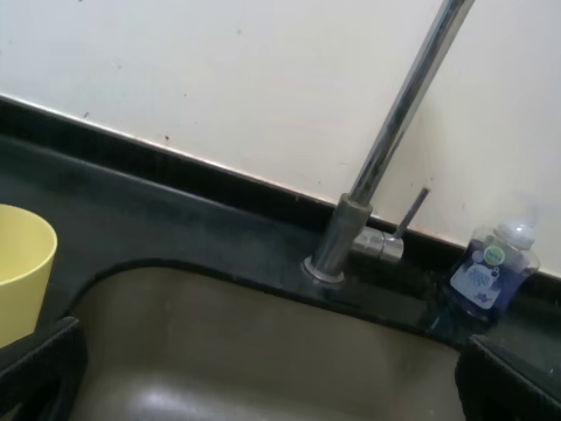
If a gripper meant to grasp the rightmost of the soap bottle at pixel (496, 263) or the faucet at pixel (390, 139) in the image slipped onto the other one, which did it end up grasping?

The faucet.

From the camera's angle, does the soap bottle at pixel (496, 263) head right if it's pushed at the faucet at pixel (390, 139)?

No.

